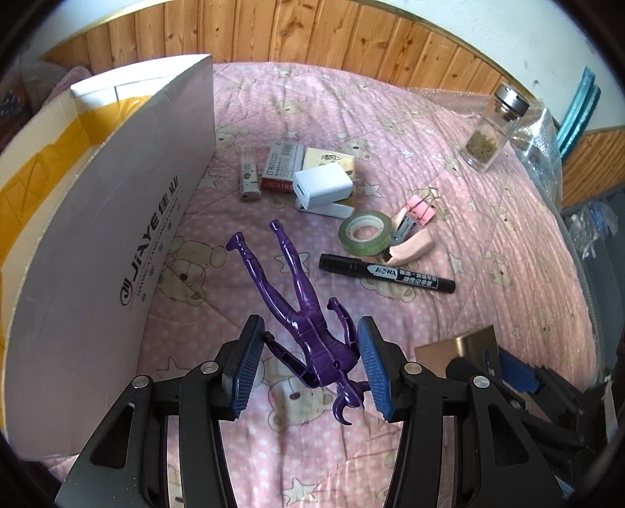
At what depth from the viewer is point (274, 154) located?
0.239 metres

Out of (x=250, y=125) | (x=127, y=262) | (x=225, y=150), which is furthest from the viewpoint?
(x=250, y=125)

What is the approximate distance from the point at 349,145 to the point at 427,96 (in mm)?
451

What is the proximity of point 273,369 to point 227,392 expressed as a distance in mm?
92

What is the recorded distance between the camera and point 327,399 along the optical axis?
0.492ft

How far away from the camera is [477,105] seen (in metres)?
0.481

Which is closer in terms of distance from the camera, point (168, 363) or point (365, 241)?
point (168, 363)

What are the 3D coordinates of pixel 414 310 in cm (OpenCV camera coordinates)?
(9.3, 4.5, 19.6)

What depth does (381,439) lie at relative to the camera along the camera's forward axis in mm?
138

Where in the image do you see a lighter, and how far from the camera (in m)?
[247,174], 0.227 m

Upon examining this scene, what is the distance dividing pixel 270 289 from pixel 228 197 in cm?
13.7

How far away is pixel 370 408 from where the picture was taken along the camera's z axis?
0.150 metres

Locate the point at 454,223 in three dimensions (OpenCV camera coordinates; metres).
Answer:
(0.183, -0.045, 0.262)

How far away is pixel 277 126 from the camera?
0.291 meters

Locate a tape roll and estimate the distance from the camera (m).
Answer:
[365, 232], 0.214 m

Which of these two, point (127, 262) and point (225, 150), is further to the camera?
point (225, 150)

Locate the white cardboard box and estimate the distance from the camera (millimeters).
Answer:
[105,218], 88 millimeters

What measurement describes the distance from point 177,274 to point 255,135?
0.659 ft

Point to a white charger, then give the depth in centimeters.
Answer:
[322, 187], 18.8 centimeters

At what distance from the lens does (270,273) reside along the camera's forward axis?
0.190 m

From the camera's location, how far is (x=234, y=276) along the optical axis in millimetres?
183

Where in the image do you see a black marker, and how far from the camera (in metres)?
(386,272), 0.194 metres

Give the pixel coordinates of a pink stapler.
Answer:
[412,241]
